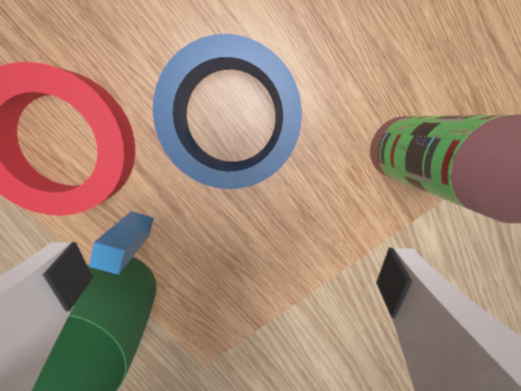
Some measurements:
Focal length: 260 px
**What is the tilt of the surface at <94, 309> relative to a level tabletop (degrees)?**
90 deg

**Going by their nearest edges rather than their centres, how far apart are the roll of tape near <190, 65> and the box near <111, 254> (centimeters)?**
7 cm

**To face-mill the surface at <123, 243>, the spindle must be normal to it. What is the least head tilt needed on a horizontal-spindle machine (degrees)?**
0 deg

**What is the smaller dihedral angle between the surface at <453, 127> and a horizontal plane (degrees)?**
90 deg

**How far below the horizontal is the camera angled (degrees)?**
73 deg

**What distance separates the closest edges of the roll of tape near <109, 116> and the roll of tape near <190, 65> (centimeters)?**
3 cm

